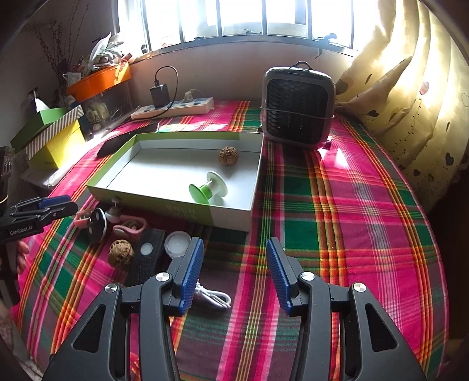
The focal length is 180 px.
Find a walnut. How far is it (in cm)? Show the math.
Location: (228, 156)
Edges: (218, 156), (238, 156)
Span in the image = 238 - 218 = 20 px
Real span: about 2.8 cm
Depth = focal length * real span / span in the image = 180 * 2.8 / 20 = 25.2 cm
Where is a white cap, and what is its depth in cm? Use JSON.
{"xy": [176, 243], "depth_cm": 15.8}
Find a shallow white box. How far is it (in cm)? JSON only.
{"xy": [232, 214], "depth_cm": 16.5}
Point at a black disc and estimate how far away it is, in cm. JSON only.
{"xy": [97, 225], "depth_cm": 17.2}
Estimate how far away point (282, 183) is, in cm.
23.1
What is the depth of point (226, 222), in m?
0.18
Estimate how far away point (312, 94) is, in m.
0.21
